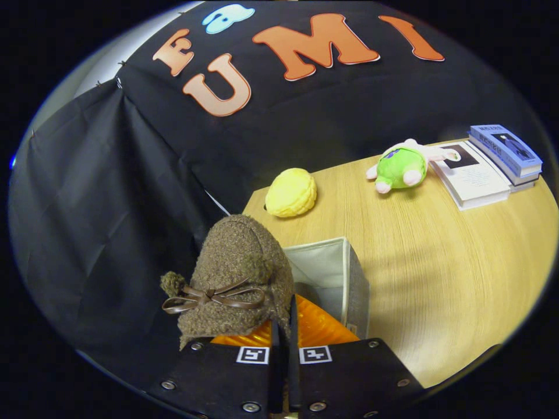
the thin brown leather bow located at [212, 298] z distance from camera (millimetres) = 108
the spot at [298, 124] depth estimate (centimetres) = 66.5
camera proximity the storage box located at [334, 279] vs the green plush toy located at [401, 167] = storage box
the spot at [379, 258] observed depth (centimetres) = 33.0
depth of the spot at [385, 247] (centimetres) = 34.1
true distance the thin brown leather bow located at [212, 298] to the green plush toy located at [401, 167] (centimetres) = 43.4
